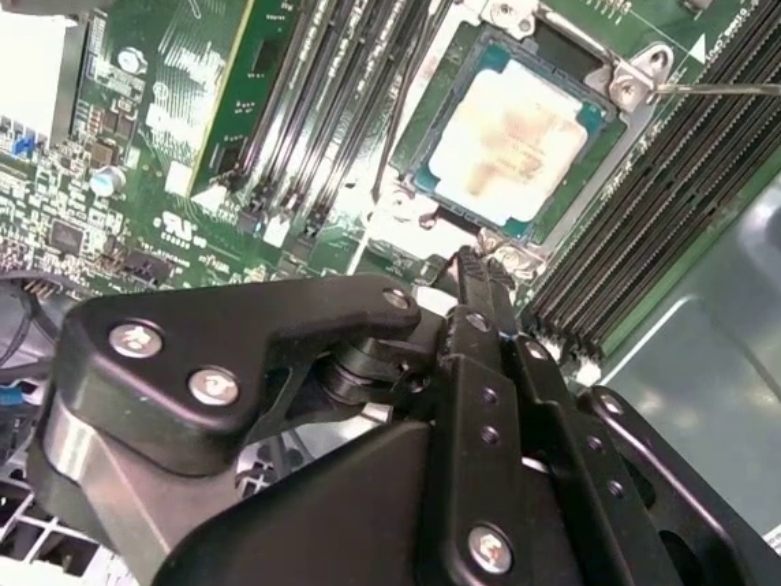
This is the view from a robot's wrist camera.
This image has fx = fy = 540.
Width of the cpu please. Give it in cm. Leave out the unit. Answer: 5
depth check: the thin metal locking lever vs the cpu, which is farther Answer: cpu
